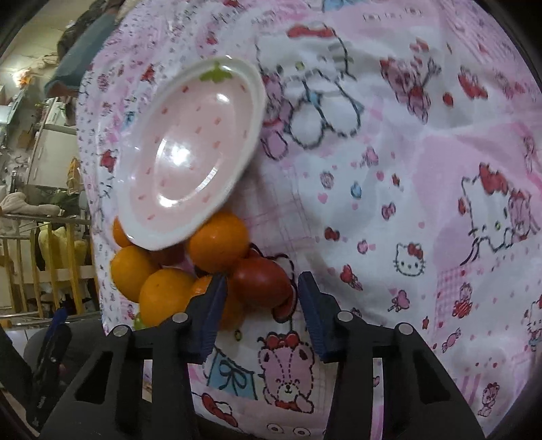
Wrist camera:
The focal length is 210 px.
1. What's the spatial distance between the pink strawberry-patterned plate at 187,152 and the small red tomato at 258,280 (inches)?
5.7 inches.
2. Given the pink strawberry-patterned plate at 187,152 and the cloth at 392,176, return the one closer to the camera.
The cloth.
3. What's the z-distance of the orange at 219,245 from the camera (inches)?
5.0 inches.
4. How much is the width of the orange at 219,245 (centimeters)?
4.4 centimeters.
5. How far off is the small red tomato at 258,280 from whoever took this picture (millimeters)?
120 millimeters.
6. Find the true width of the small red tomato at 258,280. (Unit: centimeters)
3.8 centimeters.
